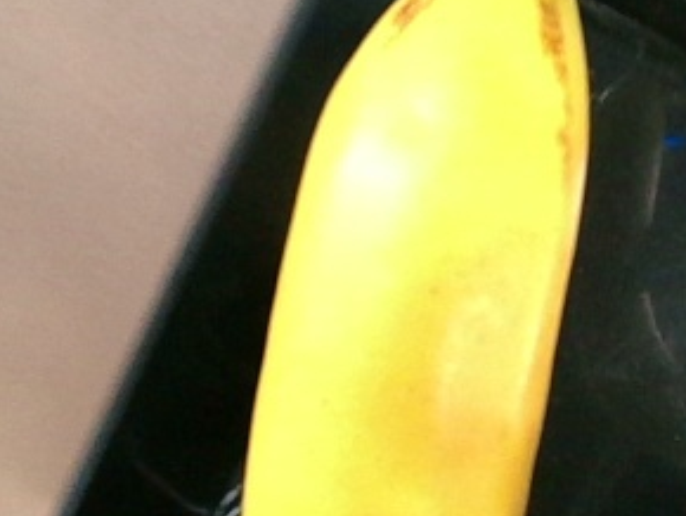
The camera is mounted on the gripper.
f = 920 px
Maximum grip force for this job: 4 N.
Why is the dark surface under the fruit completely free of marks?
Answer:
It isn't; the dark surface has several light scratches or scuffs on it.
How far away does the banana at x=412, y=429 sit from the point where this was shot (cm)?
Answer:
10.4
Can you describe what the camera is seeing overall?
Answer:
A yellow banana with some brown marks fills the middle of the view, seen from very close up. It is in front of a dark, scuffed surface, and a plain pinkish-beige area lies off to the left.
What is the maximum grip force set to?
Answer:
4 N
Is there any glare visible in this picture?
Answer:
Yes, a bright highlight shows on the upper left part of the fruit's skin.
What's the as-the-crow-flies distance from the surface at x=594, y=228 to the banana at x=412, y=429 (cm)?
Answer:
18.2
